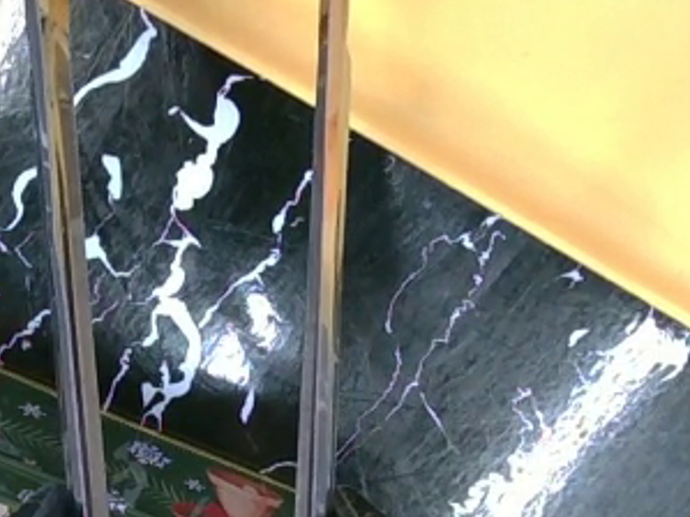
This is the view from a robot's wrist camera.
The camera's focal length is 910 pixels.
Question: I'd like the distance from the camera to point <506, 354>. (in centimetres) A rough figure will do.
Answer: Roughly 24 centimetres

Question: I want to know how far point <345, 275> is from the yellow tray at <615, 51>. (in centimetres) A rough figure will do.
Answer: Roughly 8 centimetres

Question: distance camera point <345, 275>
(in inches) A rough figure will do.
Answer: Roughly 9 inches

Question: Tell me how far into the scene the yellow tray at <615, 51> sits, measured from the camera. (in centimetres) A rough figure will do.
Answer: Roughly 22 centimetres

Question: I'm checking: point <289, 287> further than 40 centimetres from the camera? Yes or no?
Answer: No

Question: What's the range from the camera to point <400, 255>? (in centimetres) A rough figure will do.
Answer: Roughly 23 centimetres

